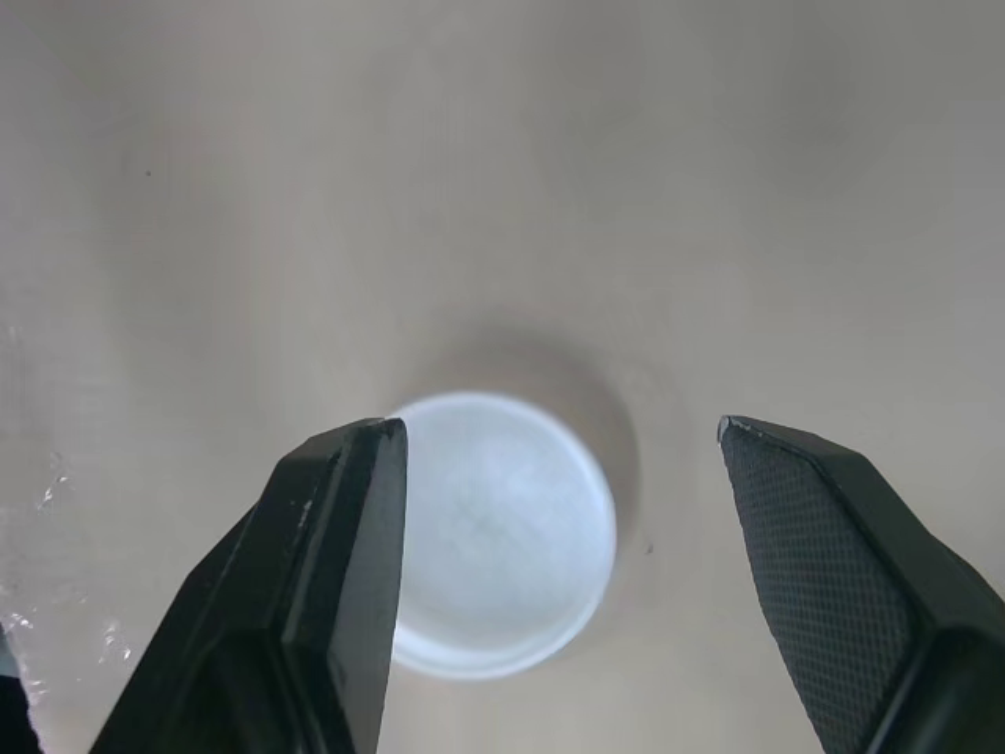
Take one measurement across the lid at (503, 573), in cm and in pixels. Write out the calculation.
True size ≈ 6.0 cm
Opposite edges: (502, 395), (505, 673)
Apparent size = √((505 - 502)² + (673 - 395)²) = 278 px
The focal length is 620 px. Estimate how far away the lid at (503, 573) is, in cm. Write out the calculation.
Distance = focal length · true size / apparent size = 620 · 6.0 / 278 = 13.4 cm
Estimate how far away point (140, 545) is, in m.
0.144
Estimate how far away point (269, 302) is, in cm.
14.1
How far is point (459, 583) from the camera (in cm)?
13.6
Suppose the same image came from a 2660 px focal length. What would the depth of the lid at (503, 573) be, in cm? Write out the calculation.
Distance = focal length · true size / apparent size = 2660 · 6.0 / 278 = 57.4 cm
